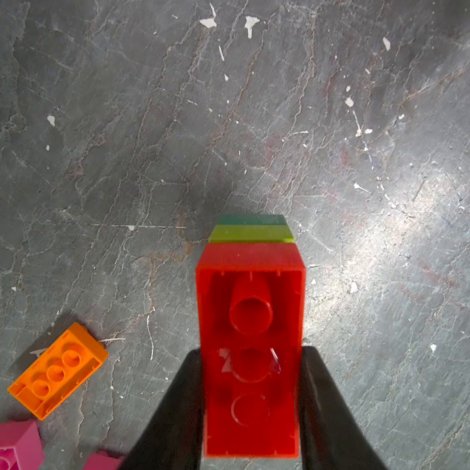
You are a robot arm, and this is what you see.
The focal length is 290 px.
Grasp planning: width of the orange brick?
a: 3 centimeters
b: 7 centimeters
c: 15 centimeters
a: 3 centimeters
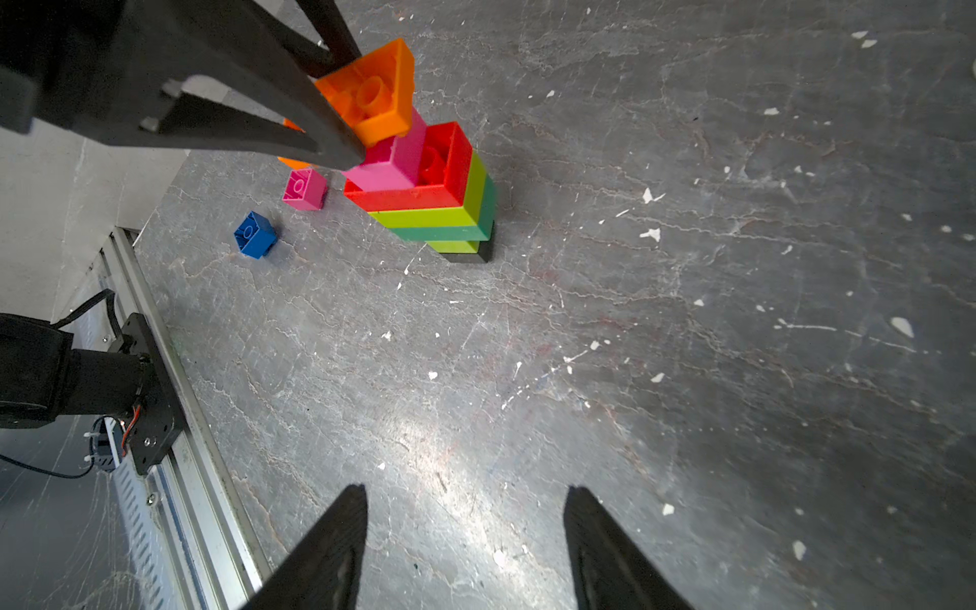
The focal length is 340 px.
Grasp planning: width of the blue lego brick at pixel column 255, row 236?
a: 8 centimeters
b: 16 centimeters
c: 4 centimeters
c: 4 centimeters
